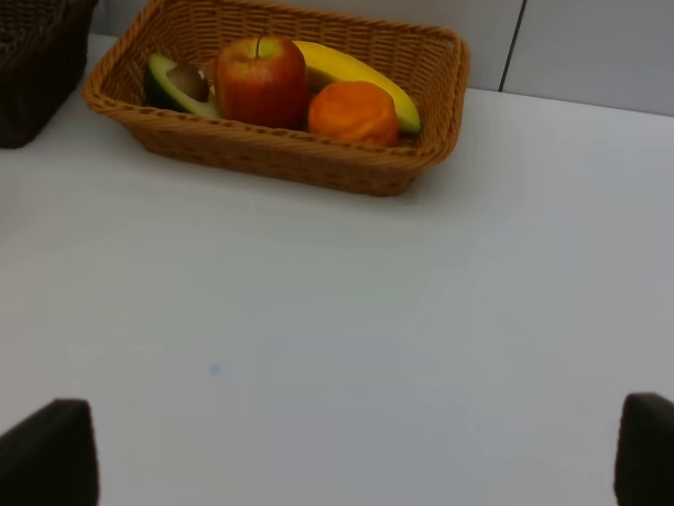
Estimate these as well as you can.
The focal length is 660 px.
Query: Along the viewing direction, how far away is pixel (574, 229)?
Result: I'd say 548 millimeters.
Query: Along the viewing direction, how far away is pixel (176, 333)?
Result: I'd say 455 millimeters.
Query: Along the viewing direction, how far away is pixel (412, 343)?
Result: I'd say 460 millimeters.
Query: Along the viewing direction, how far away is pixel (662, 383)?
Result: I'd say 449 millimeters.
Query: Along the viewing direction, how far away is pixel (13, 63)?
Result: I'd say 506 millimeters.
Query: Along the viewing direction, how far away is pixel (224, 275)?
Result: I'd say 494 millimeters.
